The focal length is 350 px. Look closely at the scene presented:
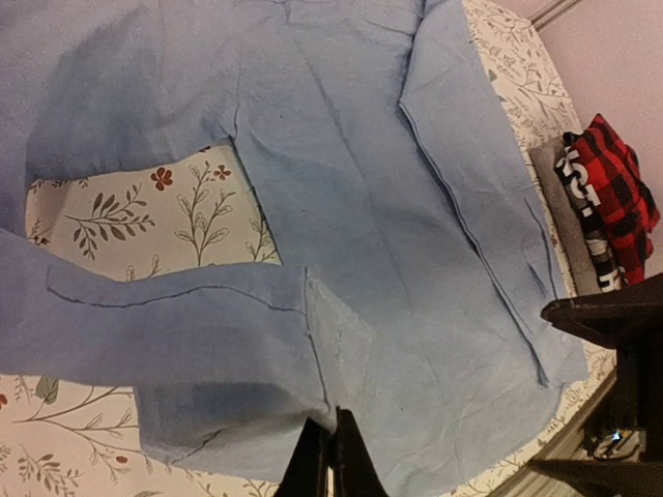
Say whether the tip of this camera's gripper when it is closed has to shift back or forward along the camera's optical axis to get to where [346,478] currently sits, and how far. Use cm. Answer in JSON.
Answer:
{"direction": "back", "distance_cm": 3.4}

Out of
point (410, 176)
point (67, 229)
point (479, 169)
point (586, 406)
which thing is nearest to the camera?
point (67, 229)

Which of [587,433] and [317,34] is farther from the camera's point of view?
[587,433]

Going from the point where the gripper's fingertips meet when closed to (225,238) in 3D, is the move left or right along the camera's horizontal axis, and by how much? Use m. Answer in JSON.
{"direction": "left", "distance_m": 0.074}

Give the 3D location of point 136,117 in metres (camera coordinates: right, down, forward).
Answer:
(-0.132, -0.087, 0.207)

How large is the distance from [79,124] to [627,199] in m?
0.593

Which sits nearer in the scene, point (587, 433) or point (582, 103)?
point (587, 433)

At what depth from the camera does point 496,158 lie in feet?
1.270

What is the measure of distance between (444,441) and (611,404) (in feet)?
1.294

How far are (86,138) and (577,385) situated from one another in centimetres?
62.1

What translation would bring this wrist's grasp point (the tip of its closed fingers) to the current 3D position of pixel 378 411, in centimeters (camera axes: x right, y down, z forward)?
(4.0, 8.4, 16.8)

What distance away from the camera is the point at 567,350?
0.378 m

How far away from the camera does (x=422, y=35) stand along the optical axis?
1.146 feet

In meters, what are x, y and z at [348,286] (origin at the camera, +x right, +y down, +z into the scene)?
(0.016, 0.033, 0.275)

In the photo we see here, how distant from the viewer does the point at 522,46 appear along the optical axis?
20.06 inches

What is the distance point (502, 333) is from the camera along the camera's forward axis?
1.086 feet

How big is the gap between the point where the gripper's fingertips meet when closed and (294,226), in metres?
0.186

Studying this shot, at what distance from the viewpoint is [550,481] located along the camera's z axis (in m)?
0.341

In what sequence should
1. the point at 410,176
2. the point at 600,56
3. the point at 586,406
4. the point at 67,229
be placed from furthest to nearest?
1. the point at 600,56
2. the point at 586,406
3. the point at 410,176
4. the point at 67,229

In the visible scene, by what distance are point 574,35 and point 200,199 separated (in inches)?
31.34

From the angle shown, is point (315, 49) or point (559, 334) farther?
point (559, 334)

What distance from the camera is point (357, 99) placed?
1.032 feet

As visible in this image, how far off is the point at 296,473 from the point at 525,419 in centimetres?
39.2

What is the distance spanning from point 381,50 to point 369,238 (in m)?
0.212

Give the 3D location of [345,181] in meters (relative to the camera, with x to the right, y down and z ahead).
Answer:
(0.014, -0.052, 0.292)

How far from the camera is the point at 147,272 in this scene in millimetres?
219

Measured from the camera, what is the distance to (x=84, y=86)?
16.4 centimetres
